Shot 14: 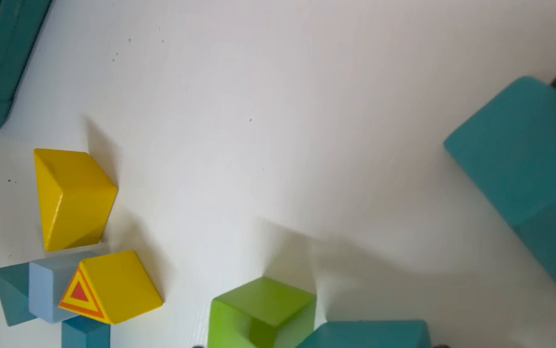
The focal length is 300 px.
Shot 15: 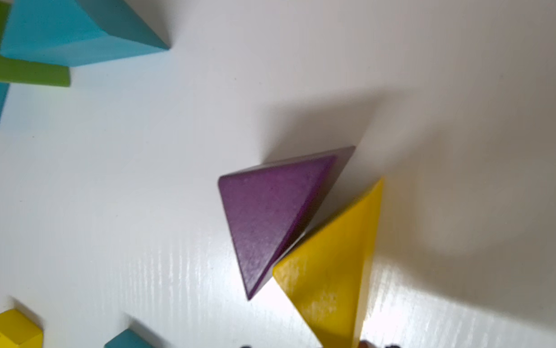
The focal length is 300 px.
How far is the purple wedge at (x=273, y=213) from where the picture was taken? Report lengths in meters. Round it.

Looks like 0.10 metres.

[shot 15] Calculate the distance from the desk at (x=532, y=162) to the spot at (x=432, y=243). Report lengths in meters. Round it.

Around 0.04 metres.

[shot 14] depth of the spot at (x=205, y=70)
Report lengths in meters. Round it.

Close to 0.15 metres.

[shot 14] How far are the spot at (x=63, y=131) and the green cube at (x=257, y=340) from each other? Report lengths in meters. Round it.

approx 0.20 metres

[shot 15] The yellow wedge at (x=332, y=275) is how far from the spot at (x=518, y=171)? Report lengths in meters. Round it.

Around 0.07 metres.

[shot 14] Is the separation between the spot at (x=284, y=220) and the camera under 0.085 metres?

No.

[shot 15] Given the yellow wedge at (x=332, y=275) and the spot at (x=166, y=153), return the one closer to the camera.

The yellow wedge at (x=332, y=275), I think.

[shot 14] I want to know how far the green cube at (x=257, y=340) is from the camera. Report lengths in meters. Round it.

Depth: 0.10 metres.

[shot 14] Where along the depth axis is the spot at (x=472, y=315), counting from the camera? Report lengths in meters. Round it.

Depth: 0.09 metres.

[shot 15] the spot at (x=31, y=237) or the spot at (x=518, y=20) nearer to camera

The spot at (x=518, y=20) is nearer.

